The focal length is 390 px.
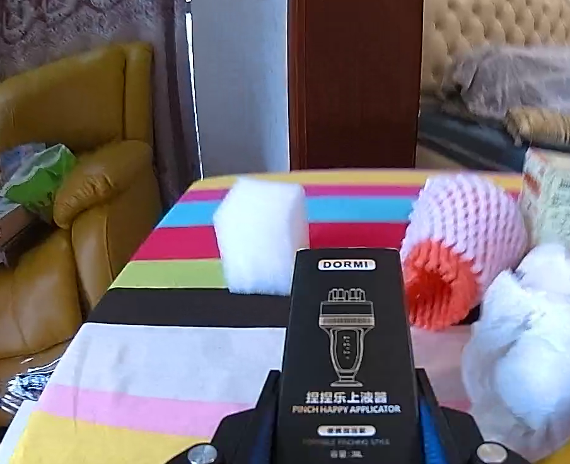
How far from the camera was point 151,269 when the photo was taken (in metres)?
0.319

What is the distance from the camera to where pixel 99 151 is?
1.112 metres

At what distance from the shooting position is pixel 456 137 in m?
1.536

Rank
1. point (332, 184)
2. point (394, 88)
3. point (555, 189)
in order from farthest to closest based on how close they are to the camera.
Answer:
1. point (394, 88)
2. point (332, 184)
3. point (555, 189)

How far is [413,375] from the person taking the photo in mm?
96

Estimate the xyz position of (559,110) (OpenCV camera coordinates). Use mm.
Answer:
(1228, -617, 1415)

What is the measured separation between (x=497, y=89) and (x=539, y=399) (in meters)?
1.695

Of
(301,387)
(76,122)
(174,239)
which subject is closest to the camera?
(301,387)

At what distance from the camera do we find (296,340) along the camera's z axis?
11.0 centimetres

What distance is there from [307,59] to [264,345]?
60.5 cm

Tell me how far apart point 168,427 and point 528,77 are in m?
1.872

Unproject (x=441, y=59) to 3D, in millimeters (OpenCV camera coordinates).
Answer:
(753, -911, 1746)

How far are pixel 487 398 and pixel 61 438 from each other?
216 millimetres

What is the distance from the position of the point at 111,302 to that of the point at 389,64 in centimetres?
66.6

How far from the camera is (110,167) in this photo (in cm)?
92.3

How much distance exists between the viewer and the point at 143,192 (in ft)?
3.716

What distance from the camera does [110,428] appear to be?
0.570 feet

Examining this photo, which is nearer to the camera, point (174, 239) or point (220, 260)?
point (220, 260)

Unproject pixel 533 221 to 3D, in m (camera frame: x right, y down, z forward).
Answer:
(0.159, -0.011, 0.215)

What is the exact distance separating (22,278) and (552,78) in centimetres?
214.4

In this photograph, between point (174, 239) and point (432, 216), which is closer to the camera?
point (432, 216)

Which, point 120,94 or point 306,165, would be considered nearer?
point 306,165

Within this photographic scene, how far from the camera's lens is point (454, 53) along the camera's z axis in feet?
5.721
